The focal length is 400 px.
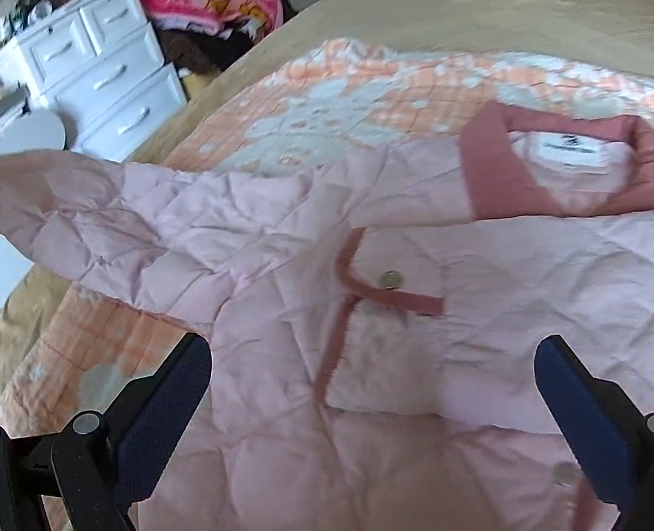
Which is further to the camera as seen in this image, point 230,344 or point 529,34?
point 529,34

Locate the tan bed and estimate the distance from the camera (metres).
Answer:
(540, 8), 0.737 metres

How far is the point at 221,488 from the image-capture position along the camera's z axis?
0.732 ft

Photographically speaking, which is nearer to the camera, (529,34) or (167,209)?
(167,209)

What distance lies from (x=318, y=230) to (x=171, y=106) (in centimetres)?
138.1

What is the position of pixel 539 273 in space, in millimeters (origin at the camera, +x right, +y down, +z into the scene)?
(140, 7, 241)

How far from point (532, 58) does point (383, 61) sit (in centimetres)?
24.1

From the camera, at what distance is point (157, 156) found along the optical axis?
0.607 meters

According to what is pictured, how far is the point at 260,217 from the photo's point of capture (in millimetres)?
384

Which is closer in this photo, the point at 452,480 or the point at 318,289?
the point at 452,480

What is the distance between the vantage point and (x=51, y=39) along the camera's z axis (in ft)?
3.021

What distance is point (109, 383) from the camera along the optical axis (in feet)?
1.086

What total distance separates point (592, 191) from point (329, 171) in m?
0.266

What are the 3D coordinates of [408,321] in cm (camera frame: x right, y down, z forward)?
(5.2, 3.7, 25.4)

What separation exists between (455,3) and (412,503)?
1.085 m

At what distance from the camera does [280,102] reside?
0.598 m

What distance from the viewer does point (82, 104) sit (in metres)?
1.103

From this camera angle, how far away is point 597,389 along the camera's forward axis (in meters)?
0.072
